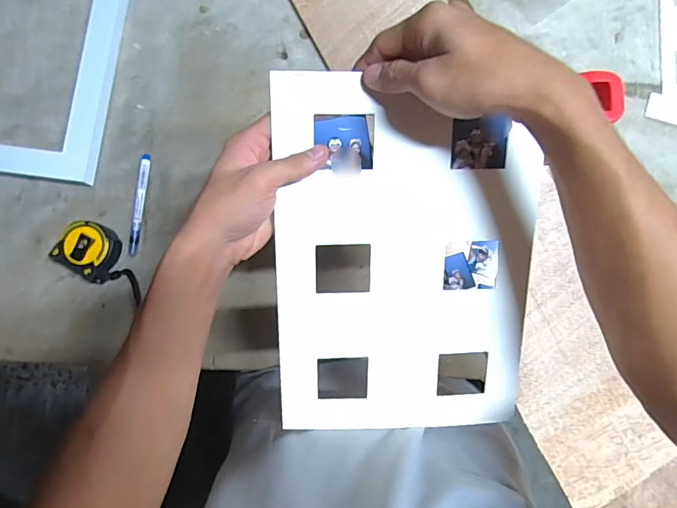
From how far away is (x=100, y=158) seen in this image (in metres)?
0.58

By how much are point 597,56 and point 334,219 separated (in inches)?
18.92

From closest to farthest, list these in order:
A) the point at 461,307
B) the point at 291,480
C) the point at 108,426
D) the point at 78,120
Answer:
1. the point at 108,426
2. the point at 291,480
3. the point at 461,307
4. the point at 78,120

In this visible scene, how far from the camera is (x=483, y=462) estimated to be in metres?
0.37

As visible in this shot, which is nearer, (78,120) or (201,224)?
(201,224)

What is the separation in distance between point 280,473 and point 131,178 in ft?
1.44

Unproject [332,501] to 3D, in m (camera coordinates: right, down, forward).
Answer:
(-0.004, 0.162, 0.286)

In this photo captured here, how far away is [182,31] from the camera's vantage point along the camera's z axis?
23.84 inches

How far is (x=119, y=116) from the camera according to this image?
595mm

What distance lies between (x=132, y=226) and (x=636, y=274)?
0.55 metres

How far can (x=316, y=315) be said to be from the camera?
35.6 centimetres

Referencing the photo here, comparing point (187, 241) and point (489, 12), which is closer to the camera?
point (187, 241)

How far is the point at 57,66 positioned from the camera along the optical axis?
611 mm

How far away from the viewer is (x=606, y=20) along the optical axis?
22.81 inches

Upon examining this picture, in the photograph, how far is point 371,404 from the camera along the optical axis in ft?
1.24

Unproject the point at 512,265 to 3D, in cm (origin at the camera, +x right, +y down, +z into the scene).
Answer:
(14.4, 0.9, 36.2)

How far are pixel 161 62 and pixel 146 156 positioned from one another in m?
0.14

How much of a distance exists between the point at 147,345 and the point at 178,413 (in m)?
0.06

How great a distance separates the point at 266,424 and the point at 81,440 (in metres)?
0.18

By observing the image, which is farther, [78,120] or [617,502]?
[78,120]

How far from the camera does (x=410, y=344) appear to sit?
0.37m

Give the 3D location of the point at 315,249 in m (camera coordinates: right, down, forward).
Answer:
(-0.018, -0.003, 0.343)

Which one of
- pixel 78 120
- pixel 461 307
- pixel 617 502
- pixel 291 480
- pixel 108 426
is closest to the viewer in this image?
pixel 108 426
